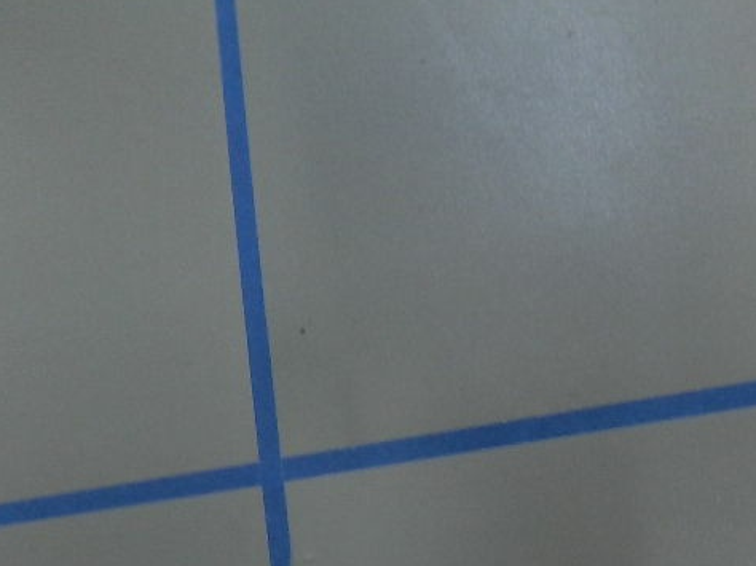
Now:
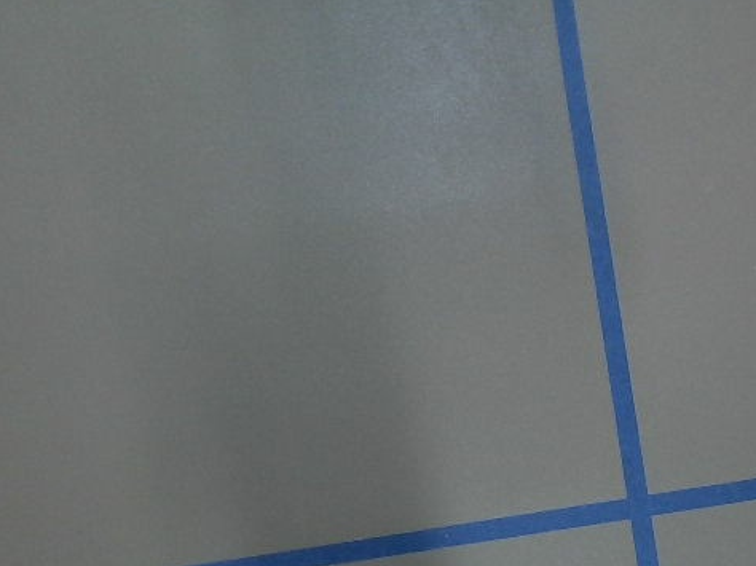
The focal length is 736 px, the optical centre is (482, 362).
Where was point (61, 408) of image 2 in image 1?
[554, 214]
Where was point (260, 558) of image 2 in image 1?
out of view
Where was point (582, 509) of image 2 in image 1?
out of view
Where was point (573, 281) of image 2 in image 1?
out of view
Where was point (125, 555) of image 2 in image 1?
[633, 378]
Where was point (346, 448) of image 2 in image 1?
out of view
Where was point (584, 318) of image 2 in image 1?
out of view
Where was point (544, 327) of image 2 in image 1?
out of view
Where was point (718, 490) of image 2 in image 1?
out of view
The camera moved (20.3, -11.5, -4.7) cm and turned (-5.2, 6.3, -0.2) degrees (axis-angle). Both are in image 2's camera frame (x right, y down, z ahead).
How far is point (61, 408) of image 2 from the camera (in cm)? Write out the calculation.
Match in image 1: (554, 214)
Lens distortion: small
Without the rotation = (554, 214) rotated by (5.2, -6.3, 0.2) degrees = (474, 144)
Shift in x = 474 - 61 = 413 px
Pixels from centre = 474 - 482 = -8 px
Depth = (focal length * move right - pixels from centre * move ahead) / shift = (736 * 20.3 - (-8) * (-4.7)) / 413 = (14940.8 - 37.6) / 413 = 14903.2 / 413 = 36.1 cm
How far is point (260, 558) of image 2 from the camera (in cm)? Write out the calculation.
Match in image 1: out of view, so can't triangulate
Depth ≈ 35.8 cm
